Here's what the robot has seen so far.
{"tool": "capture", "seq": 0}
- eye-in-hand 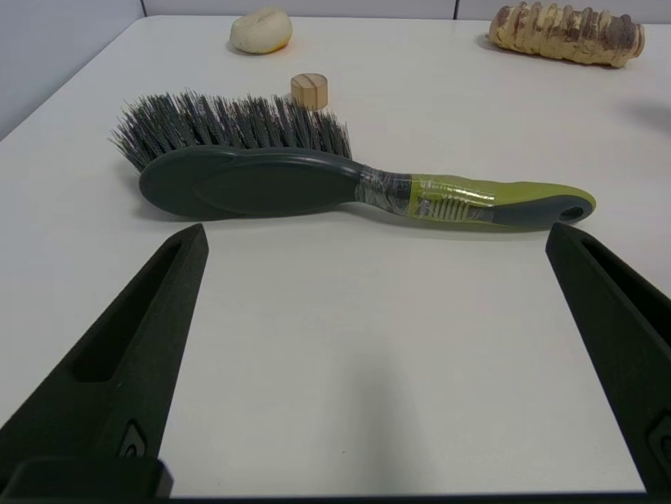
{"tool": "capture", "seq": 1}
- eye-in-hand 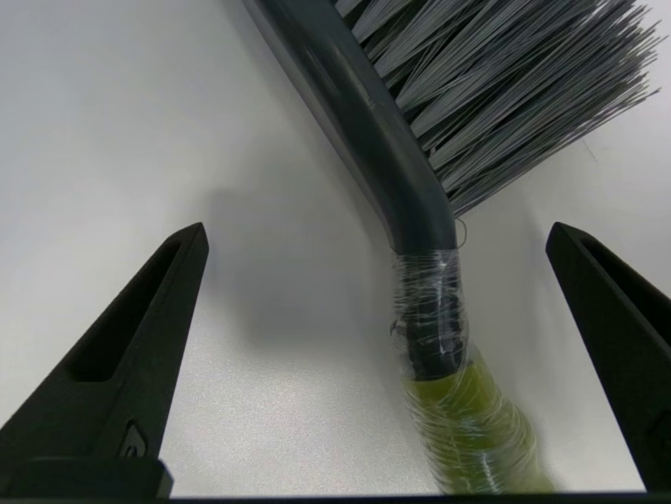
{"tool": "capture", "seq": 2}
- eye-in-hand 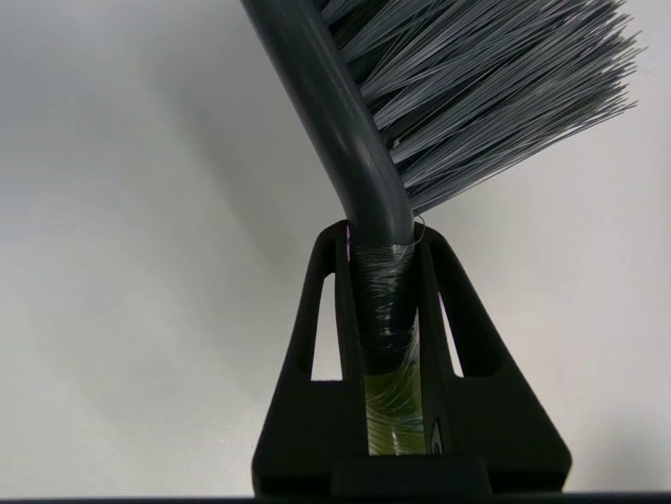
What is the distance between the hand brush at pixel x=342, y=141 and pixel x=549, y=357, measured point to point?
Approximately 19.7 centimetres.
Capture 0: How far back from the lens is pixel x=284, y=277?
Approximately 25.1 centimetres.
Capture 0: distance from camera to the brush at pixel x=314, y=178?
Approximately 27.1 centimetres.
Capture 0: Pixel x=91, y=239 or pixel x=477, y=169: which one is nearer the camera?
Pixel x=91, y=239.
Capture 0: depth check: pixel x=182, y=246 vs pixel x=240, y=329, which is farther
Pixel x=240, y=329.
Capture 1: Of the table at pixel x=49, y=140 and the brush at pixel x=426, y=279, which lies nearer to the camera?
The brush.
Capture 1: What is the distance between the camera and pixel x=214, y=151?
Approximately 13.8 centimetres.
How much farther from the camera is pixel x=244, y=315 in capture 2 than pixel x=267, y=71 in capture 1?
7.3 centimetres.
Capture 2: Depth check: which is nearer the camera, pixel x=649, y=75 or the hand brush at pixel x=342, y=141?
The hand brush at pixel x=342, y=141.
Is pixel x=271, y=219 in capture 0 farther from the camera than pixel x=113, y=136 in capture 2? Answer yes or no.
Yes.
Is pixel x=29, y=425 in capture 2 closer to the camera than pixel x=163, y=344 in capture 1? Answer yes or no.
No.
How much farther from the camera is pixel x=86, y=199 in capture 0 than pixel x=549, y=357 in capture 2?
7.0 centimetres.
